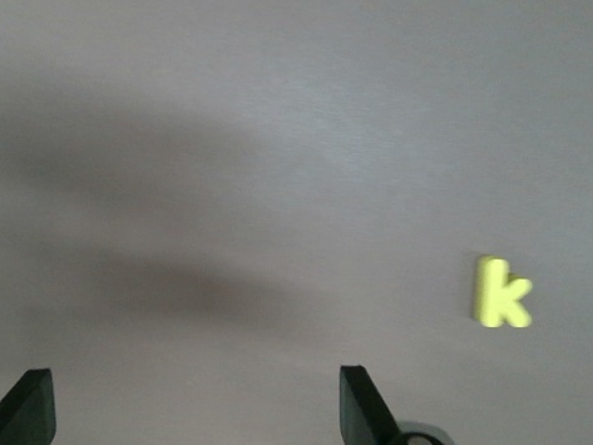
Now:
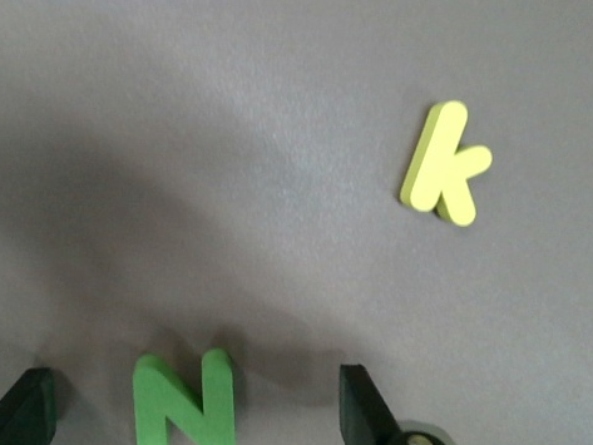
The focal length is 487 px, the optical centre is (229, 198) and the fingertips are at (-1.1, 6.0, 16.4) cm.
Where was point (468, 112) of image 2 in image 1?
[510, 265]
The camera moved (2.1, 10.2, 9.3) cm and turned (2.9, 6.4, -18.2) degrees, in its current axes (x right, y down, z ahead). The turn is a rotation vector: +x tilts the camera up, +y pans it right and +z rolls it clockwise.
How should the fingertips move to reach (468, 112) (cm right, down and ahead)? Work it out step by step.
Match in image 1: (510, 265)
Lens distortion: small
With the camera's turn undone = (510, 265) rotated by (-2.9, -6.4, 18.2) degrees = (409, 359)
Disparity in y = 359 - 112 = 247 px
Pixels from centre = 359 - 198 = 161 px
Depth = (focal length × move down - pixels from centre × move ahead) / disparity = (487 × 10.2 - 161 × 9.3) / 247 = (4967.4 - 1497.3) / 247 = 3470.1 / 247 = 14.0 cm
Right of the camera = (x - centre x) × depth / focal length = (468 - 229) × 14.0 / 487 = 6.9 cm
Down from the camera = (y - centre y) × depth / focal length = (112 - 198) × 14.0 / 487 = -2.5 cm
Offset = (right, down, depth) - fingertips = (6.9, -2.5, 14.0) - (-1.1, 6.0, 16.4) = (8.0, -8.5, -2.4) cm
Would closing now pinch that exact spot? no
